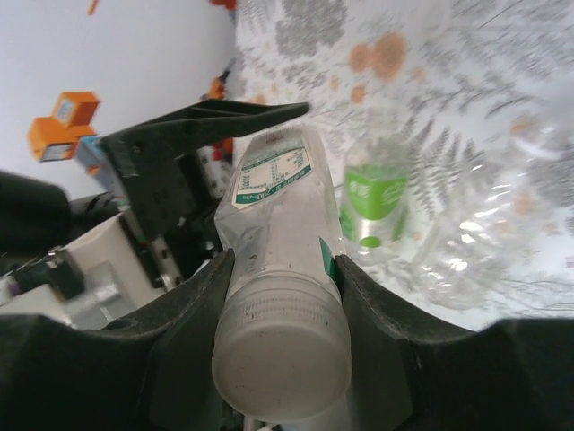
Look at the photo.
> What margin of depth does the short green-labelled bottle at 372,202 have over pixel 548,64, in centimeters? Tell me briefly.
The short green-labelled bottle at 372,202 is 9.9 centimeters farther back.
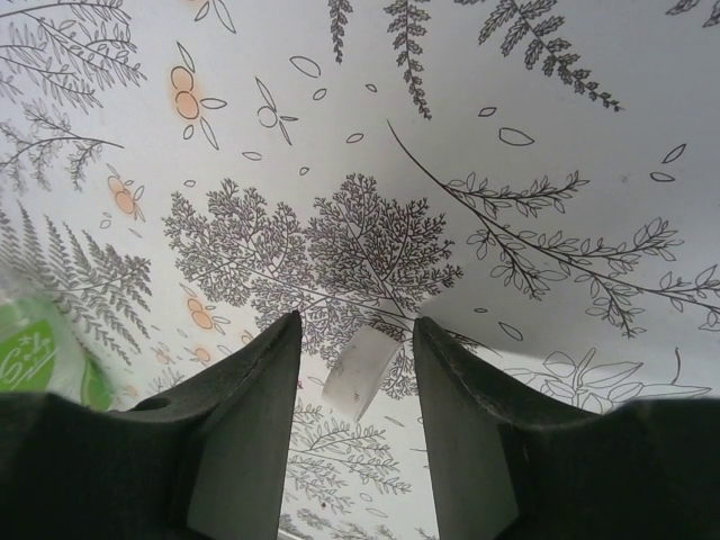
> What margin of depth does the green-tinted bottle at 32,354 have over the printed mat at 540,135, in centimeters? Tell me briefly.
The green-tinted bottle at 32,354 is 12.5 centimeters farther back.
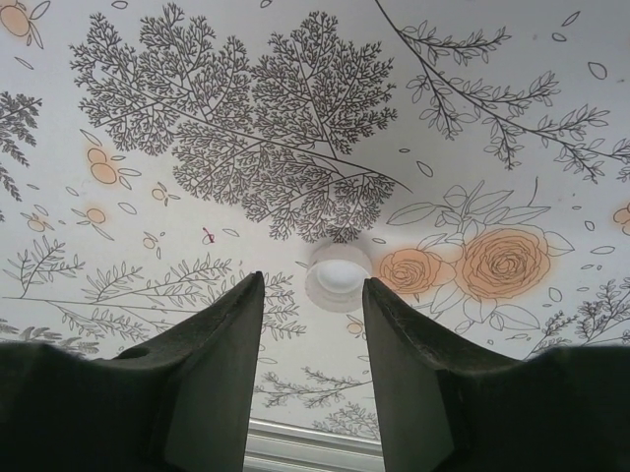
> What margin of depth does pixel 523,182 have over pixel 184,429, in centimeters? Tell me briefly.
Pixel 523,182 is 8.6 centimeters farther back.
